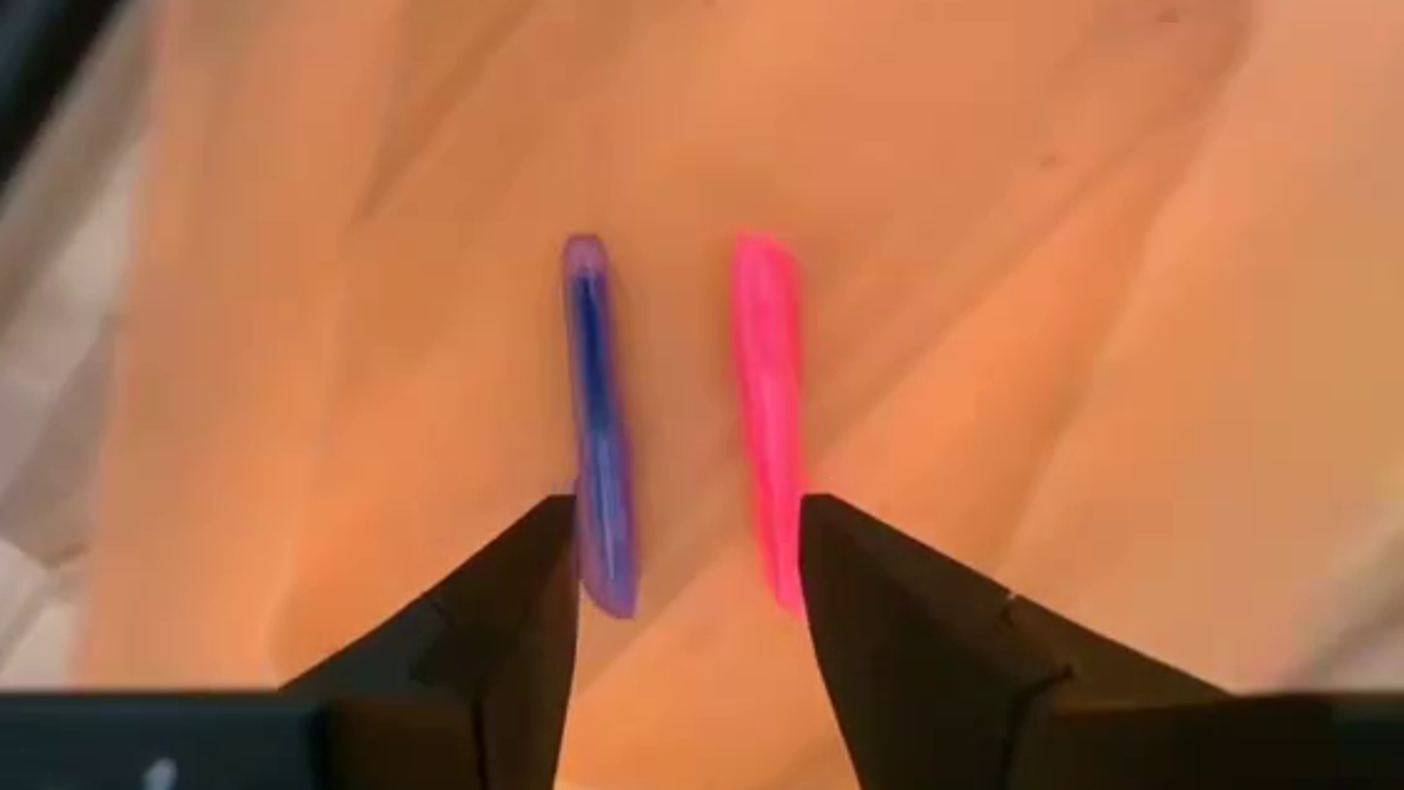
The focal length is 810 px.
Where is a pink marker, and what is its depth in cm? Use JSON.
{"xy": [761, 264], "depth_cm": 17.0}
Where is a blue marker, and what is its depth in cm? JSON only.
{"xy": [607, 555], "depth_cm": 18.9}
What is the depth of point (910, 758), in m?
0.074
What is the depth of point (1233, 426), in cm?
18.1
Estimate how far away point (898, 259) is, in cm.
17.5
